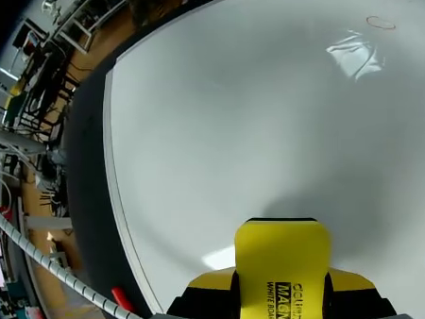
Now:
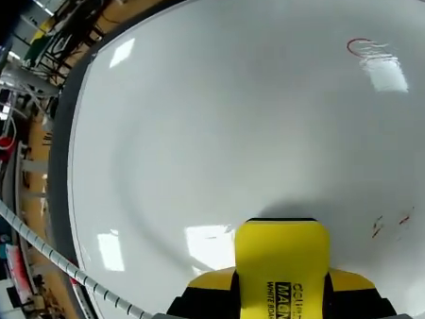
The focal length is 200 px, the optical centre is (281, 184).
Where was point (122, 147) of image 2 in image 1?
[200, 116]
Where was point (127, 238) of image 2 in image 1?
[230, 206]
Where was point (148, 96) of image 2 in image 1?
[219, 69]
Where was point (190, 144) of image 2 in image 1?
[289, 95]
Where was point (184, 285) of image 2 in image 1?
hidden
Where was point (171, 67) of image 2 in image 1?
[234, 45]
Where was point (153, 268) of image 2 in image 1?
hidden
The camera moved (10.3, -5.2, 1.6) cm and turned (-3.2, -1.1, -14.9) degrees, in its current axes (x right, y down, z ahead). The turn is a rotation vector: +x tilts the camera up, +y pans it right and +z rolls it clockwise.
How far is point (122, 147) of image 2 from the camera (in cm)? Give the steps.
In image 1: (200, 116)
Lens distortion: too large to triangulate
Depth ≈ 14.6 cm
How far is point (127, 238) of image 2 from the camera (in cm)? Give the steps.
In image 1: (230, 206)
Lens distortion: too large to triangulate
Depth ≈ 13.9 cm
